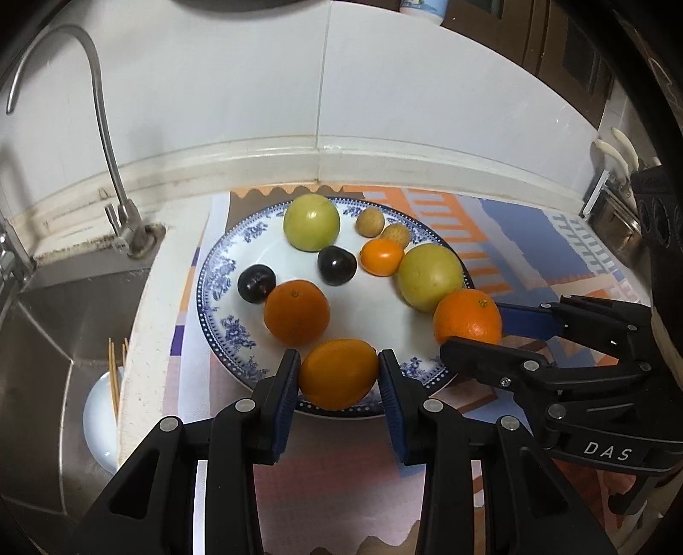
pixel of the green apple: (311, 222)
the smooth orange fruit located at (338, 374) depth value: 9.9 centimeters
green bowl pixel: not in this picture
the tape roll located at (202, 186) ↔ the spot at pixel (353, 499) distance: not found
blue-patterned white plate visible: true
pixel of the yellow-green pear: (429, 278)
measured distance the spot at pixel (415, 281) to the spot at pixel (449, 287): 2.4 centimeters
